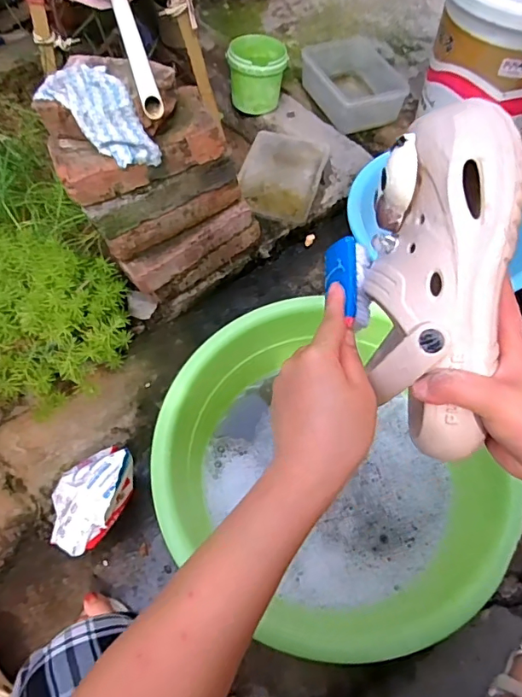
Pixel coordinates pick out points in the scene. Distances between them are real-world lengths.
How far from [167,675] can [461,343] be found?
24.9cm

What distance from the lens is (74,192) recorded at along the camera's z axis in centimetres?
68.5

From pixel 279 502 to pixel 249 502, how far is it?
0.02 m

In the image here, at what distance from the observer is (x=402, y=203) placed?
1.085ft

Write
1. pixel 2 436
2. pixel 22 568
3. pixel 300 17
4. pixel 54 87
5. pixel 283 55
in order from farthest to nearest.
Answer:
1. pixel 300 17
2. pixel 283 55
3. pixel 2 436
4. pixel 22 568
5. pixel 54 87

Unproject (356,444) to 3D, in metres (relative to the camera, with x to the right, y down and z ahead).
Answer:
(0.060, 0.060, 0.304)

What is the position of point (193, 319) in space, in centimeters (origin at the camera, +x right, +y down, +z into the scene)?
(-13.0, -5.5, 94.1)

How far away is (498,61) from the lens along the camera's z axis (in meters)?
0.96

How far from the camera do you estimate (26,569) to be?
0.75m

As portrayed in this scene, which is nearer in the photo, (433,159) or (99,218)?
(433,159)

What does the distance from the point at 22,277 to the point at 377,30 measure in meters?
1.35

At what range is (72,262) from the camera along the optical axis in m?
0.74

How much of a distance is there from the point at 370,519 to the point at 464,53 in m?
0.94

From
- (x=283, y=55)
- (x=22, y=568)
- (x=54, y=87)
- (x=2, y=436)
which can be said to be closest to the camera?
(x=54, y=87)

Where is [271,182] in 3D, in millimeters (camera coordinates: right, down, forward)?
(23, -360, 1061)

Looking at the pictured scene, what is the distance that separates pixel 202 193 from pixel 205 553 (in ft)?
2.06

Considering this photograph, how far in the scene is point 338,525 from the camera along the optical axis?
708 millimetres

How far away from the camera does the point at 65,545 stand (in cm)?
67.2

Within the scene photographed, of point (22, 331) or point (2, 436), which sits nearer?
point (22, 331)

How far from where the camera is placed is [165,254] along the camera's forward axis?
822 millimetres

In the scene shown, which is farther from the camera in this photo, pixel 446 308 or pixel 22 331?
pixel 22 331

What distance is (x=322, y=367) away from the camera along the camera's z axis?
1.027ft

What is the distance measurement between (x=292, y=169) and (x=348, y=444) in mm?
894
